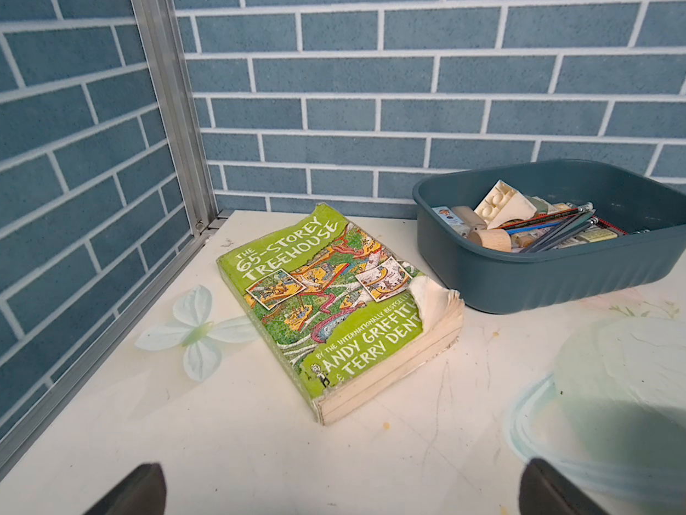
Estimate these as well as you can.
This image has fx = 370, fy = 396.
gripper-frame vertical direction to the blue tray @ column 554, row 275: Down.
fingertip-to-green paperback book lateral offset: Left 1.1 cm.
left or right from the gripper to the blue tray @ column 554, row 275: Right.
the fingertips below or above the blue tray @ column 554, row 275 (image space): Below.
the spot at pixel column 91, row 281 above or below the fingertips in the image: Above.
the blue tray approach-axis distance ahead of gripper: 19.5 cm.
